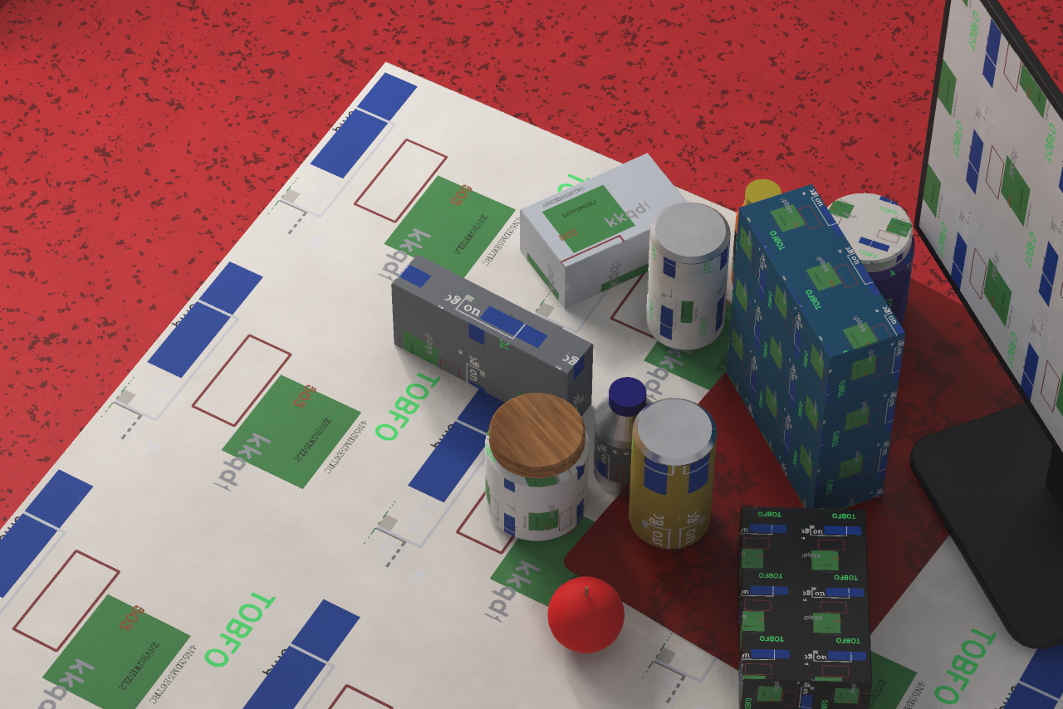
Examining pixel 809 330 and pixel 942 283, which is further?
pixel 942 283

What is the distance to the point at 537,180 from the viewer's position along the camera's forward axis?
2956 millimetres

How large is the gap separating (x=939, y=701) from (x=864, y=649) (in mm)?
90

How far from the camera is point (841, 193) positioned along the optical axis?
155.48 inches

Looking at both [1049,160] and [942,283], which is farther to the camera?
[942,283]

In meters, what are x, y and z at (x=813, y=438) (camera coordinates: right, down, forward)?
(0.222, 0.066, 2.659)

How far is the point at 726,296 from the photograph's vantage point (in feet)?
9.433

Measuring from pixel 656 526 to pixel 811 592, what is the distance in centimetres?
14.7

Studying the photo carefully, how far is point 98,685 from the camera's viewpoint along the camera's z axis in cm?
263.2

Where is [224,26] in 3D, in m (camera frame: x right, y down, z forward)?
(-0.374, -0.401, 4.113)

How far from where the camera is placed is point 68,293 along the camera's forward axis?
3.853 m

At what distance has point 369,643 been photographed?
2656 millimetres

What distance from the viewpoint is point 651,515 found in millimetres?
2677

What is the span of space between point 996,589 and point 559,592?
0.350 m

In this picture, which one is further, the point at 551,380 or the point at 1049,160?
the point at 551,380

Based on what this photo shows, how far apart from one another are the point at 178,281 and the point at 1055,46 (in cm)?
110.6

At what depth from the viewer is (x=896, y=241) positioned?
9.074 ft

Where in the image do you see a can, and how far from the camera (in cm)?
(672,473), 262.5 cm
